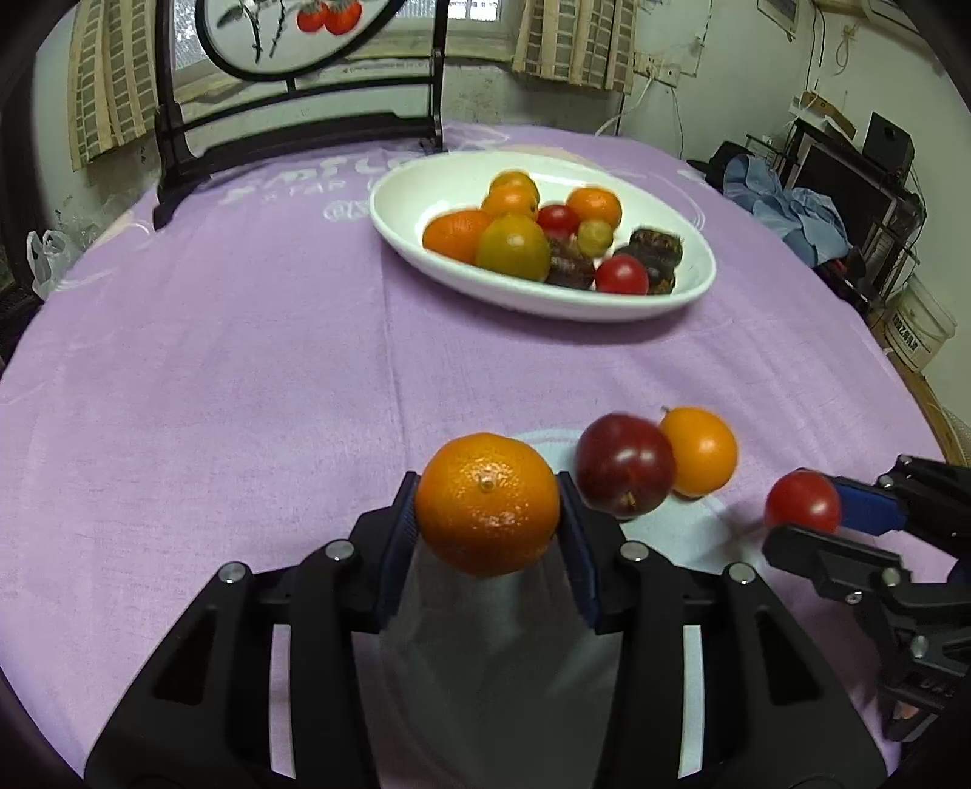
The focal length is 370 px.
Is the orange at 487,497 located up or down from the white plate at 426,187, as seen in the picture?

down

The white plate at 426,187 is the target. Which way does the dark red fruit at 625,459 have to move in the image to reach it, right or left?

left

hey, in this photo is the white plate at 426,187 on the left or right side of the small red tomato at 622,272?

left

